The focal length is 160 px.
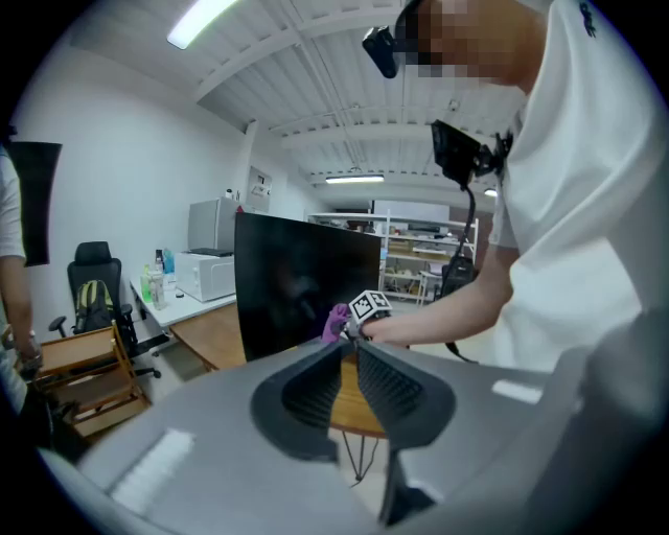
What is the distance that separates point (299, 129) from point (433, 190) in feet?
9.557

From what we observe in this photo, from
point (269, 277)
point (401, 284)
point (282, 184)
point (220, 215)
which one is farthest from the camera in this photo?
point (401, 284)

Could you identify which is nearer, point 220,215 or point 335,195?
point 220,215

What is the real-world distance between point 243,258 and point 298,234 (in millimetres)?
150

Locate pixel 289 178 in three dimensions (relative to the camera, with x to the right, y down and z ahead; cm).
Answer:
(-96.6, -166.2, 269.6)

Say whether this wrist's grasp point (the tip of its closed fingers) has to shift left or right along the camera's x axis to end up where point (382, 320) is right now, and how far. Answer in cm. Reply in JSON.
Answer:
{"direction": "right", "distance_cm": 10.0}

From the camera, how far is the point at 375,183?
3.346m

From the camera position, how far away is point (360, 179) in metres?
2.590

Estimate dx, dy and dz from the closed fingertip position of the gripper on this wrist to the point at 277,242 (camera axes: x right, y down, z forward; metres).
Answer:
(-0.155, -0.107, 0.245)

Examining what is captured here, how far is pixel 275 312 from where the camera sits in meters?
0.365

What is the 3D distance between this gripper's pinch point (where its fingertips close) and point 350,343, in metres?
0.382

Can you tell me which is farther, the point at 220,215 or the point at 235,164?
the point at 235,164

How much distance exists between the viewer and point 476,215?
3.874 meters

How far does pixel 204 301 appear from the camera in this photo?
2.267ft

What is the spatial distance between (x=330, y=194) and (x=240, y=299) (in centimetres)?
388.5

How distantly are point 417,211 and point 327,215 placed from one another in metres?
2.931

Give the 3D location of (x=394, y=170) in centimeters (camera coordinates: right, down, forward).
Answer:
(112.0, -195.9, 288.0)

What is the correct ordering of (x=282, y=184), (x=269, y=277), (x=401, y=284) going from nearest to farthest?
1. (x=269, y=277)
2. (x=282, y=184)
3. (x=401, y=284)

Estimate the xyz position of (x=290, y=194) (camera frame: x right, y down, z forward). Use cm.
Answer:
(-96.1, -136.7, 281.9)

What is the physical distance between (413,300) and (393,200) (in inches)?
92.08

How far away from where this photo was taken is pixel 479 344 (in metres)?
1.480

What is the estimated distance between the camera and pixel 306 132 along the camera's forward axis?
6.243 feet

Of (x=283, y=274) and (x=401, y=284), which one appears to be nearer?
(x=283, y=274)

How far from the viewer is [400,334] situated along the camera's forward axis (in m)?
0.334

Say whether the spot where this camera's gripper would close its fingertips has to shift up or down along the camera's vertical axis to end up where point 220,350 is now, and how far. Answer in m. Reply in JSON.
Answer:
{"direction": "down", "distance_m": 0.240}

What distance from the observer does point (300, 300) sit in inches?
16.39

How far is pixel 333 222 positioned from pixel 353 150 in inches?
71.01
